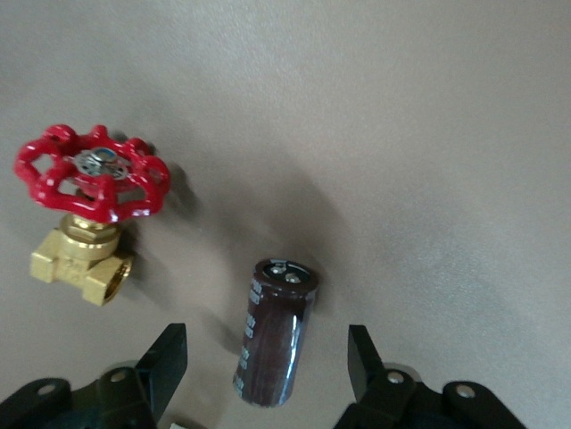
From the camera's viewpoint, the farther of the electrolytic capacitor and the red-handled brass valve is the electrolytic capacitor.
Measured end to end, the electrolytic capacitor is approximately 68 millimetres.
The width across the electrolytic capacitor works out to 26 millimetres.
